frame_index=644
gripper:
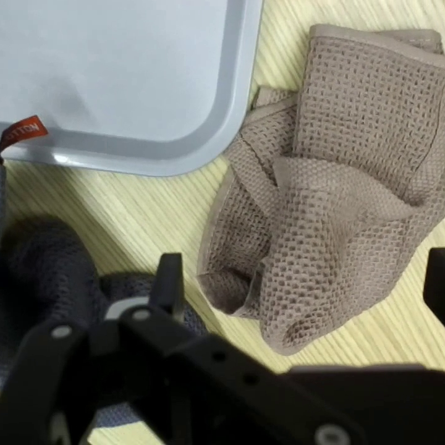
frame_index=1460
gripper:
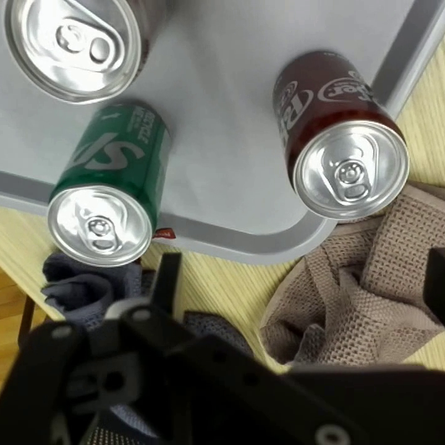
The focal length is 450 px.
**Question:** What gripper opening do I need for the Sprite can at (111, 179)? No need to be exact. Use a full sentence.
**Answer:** The span of the Sprite can at (111, 179) from edge to edge is 2 inches.

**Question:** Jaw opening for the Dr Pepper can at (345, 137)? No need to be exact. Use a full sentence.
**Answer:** The true width of the Dr Pepper can at (345, 137) is 2 inches.

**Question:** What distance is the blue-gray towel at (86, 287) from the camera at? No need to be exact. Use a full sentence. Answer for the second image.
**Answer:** The camera sees the blue-gray towel at (86, 287) at a depth of 14 inches.

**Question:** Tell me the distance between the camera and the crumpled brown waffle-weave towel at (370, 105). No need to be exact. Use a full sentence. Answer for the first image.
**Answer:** The distance between the lens and the crumpled brown waffle-weave towel at (370, 105) is 10 inches.

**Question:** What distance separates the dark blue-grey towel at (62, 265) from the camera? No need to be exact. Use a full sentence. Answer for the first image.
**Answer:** The depth of the dark blue-grey towel at (62, 265) is 11 inches.

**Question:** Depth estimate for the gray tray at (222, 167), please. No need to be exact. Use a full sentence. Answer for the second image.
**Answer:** The gray tray at (222, 167) is at a depth of 13 inches.

